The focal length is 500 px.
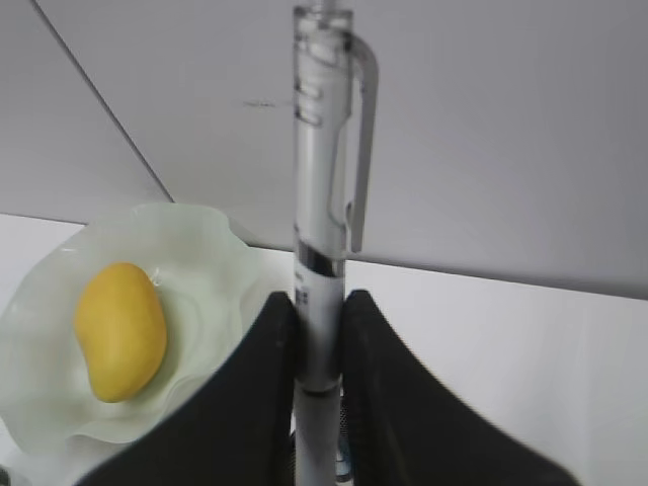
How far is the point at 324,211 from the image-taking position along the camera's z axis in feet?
0.331

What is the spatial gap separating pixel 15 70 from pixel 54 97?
3.1cm

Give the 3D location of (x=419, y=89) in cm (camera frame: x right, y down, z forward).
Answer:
(5.3, -7.7, 28.5)

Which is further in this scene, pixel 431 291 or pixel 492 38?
pixel 431 291

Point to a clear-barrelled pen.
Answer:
(321, 204)

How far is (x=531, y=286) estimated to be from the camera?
0.376 metres

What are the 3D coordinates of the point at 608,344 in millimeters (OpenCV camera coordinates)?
(188, 81, 334)

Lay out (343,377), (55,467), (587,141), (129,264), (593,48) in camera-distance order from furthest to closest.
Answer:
1. (129,264)
2. (55,467)
3. (587,141)
4. (593,48)
5. (343,377)

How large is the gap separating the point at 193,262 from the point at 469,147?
26.7 centimetres

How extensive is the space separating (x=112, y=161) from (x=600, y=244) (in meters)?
0.392

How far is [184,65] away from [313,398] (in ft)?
0.873

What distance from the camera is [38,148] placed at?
45.6 cm

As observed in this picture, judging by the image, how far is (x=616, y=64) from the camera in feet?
0.790

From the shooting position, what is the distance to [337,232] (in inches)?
4.08

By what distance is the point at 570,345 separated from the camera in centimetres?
33.8

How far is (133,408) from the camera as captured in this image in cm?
38.4

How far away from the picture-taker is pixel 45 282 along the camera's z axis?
1.434 feet

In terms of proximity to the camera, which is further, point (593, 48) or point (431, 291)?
point (431, 291)
